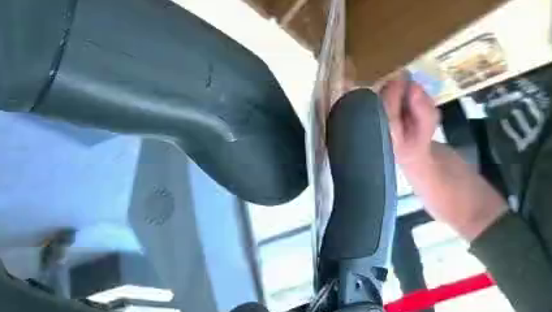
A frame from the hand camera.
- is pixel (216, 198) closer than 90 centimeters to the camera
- No
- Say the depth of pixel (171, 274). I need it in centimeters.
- About 135.1 centimeters
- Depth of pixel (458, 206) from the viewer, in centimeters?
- About 75.5 centimeters
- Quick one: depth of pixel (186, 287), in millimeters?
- About 1313 millimeters
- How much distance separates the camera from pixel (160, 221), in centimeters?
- About 140.4 centimeters
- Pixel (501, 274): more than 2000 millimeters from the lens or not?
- No
